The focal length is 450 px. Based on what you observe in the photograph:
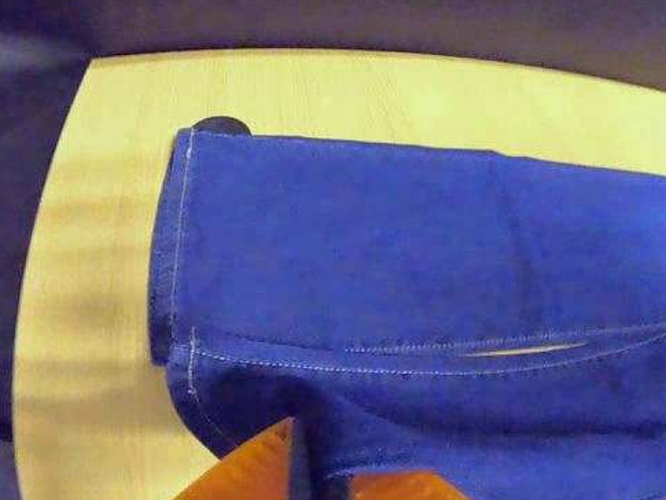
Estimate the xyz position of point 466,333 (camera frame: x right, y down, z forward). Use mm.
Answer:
(72, 52, 227)

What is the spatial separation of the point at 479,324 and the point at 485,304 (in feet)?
0.05

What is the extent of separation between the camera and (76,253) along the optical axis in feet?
0.74

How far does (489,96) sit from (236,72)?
0.20 meters

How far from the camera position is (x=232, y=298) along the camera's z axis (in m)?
0.22

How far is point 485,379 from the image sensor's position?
0.21 metres

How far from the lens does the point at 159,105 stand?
27.9cm

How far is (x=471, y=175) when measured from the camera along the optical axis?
0.28 meters

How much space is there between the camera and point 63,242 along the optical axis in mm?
226

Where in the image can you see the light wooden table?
(88,297)

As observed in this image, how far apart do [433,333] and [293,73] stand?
23.4 centimetres

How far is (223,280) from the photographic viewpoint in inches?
8.78

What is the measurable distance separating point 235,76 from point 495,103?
208mm

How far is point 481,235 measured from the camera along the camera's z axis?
257 mm

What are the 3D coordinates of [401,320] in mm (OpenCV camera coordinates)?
(36, 42, 225)
